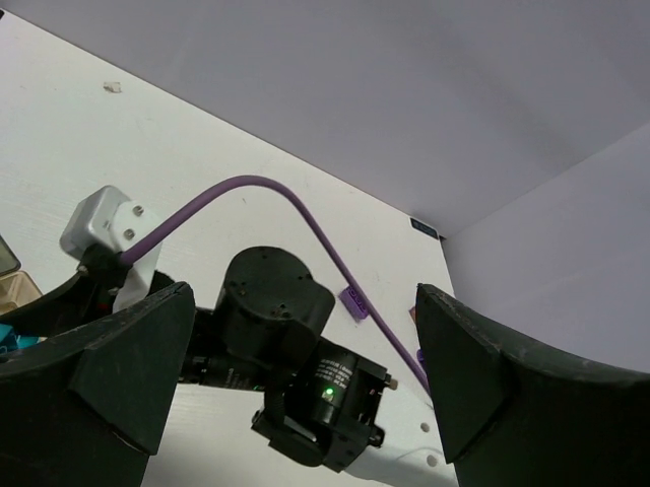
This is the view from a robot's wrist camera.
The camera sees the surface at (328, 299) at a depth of 252 mm.
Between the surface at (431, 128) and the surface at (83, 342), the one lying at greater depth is the surface at (431, 128).
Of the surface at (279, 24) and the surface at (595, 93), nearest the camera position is the surface at (279, 24).
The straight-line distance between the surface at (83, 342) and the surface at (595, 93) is 930 mm.
